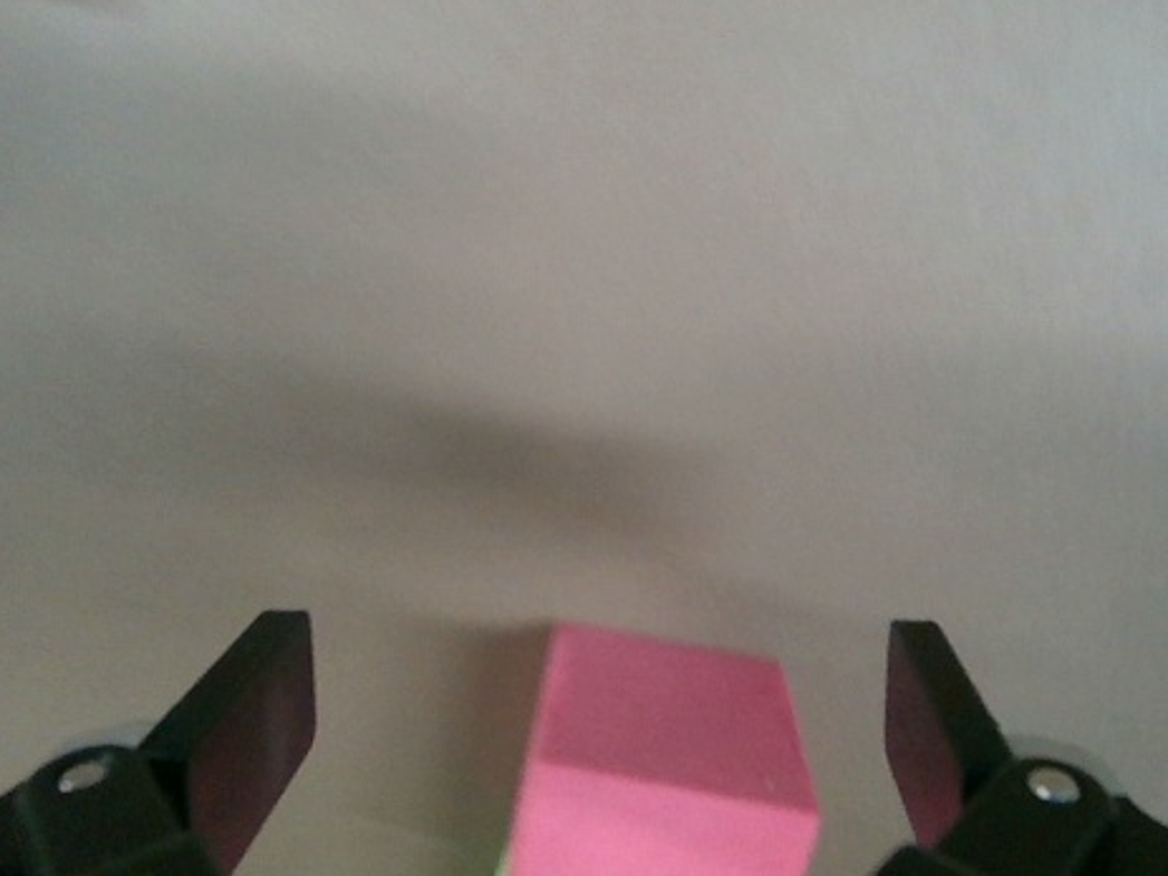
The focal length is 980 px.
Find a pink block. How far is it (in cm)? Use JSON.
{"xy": [657, 758], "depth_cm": 20.0}
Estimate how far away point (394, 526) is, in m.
0.245
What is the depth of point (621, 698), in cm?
21.8
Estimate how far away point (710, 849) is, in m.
0.196
